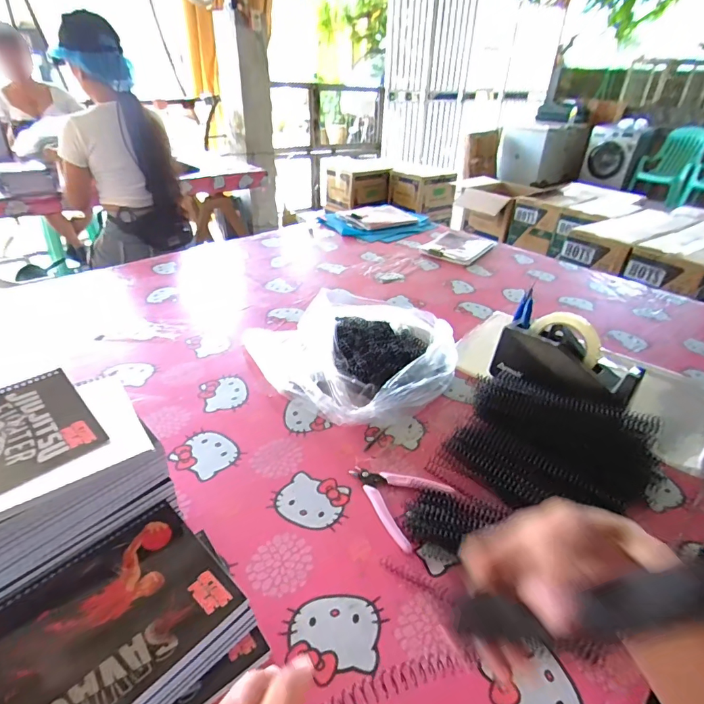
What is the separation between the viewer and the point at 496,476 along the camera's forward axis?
0.512 metres

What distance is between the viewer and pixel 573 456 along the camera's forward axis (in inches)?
20.94

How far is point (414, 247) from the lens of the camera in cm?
126.8

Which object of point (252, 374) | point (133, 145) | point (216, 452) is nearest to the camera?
point (216, 452)

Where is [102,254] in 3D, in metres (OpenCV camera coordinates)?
(-0.922, -0.360, 1.556)

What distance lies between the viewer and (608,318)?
3.137 feet

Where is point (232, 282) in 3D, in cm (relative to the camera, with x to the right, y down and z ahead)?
(-28.8, -16.7, 100.9)

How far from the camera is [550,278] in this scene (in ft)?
3.622

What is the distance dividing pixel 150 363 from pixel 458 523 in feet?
1.841

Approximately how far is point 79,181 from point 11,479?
1429 mm

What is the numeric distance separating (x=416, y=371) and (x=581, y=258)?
5.114ft

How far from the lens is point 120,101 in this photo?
136.9cm

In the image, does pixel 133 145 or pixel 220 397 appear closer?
pixel 220 397

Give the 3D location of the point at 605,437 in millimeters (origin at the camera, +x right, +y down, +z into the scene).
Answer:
(317, 107, 521)

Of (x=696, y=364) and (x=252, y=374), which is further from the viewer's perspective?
(x=696, y=364)

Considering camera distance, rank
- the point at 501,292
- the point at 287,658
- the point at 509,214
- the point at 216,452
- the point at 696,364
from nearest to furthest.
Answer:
the point at 287,658
the point at 216,452
the point at 696,364
the point at 501,292
the point at 509,214

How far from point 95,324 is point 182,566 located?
0.610 metres

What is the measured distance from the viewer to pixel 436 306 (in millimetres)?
934

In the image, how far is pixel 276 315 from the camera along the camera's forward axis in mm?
874

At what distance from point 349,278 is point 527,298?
484 millimetres

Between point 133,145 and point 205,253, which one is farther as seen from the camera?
point 133,145

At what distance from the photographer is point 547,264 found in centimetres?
117.0

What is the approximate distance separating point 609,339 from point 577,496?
475mm
